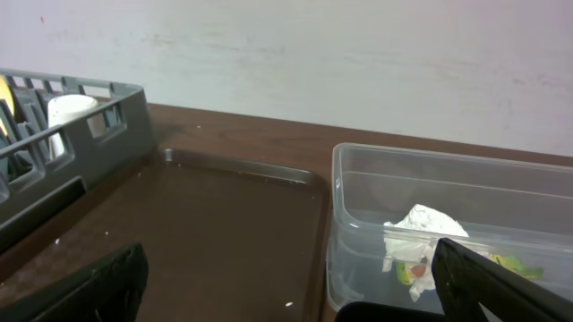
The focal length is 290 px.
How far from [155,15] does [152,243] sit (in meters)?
0.48

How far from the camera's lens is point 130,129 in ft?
1.43

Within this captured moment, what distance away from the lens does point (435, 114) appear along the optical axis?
565 millimetres

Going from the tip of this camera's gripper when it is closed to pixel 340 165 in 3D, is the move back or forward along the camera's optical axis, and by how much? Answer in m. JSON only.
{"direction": "forward", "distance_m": 0.183}

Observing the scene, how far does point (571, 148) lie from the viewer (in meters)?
0.55

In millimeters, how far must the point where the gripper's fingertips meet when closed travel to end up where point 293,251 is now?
226

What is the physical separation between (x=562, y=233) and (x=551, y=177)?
0.290 feet

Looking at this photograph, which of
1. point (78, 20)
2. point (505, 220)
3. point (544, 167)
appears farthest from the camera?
point (78, 20)

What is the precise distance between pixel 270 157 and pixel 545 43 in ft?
1.61

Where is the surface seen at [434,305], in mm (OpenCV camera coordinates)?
(137, 132, 261)

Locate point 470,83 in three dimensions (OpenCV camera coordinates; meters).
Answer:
(0.340, -0.139, 0.525)

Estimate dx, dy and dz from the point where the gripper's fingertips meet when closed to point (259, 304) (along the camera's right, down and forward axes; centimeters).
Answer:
(-2.2, 9.4, 16.3)

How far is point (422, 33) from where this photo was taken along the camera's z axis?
0.50m

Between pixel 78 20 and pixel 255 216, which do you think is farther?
pixel 78 20

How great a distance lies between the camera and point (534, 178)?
11.79 inches

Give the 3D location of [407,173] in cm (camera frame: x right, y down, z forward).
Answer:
(13.6, 1.5, 31.7)

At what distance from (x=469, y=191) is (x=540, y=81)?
13.66 inches

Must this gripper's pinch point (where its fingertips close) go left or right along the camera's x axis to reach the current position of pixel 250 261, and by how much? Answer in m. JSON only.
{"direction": "left", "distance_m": 0.034}

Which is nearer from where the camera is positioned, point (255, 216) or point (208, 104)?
point (255, 216)

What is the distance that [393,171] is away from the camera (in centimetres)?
31.6

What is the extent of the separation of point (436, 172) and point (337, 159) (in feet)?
0.38

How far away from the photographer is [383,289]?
0.27m

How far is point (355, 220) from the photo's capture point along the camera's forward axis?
0.22m

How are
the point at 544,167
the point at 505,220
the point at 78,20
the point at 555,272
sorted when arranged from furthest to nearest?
the point at 78,20 → the point at 505,220 → the point at 544,167 → the point at 555,272

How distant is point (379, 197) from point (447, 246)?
0.26 meters

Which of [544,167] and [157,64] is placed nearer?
[544,167]

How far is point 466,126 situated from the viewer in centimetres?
56.4
